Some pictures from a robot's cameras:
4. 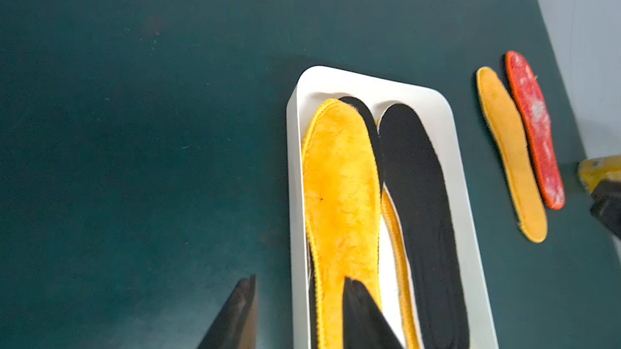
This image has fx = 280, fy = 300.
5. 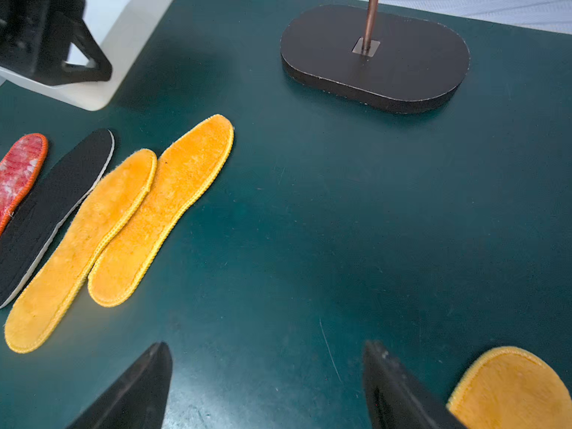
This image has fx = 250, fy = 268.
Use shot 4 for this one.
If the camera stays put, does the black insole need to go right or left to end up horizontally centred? left
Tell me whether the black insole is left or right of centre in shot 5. left
